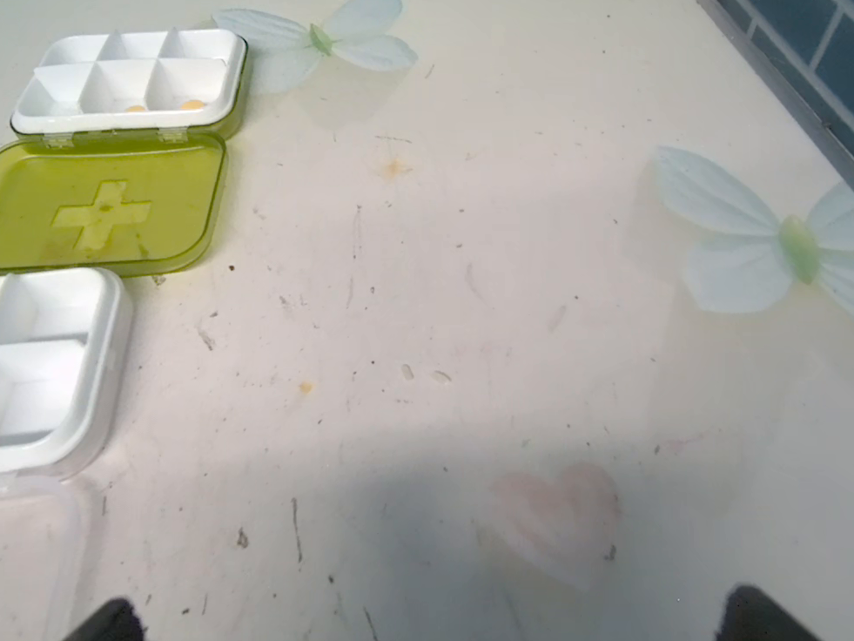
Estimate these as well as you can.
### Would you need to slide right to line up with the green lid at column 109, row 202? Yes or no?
no

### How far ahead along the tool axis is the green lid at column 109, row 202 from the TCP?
Roughly 16.0 centimeters ahead of the tips.

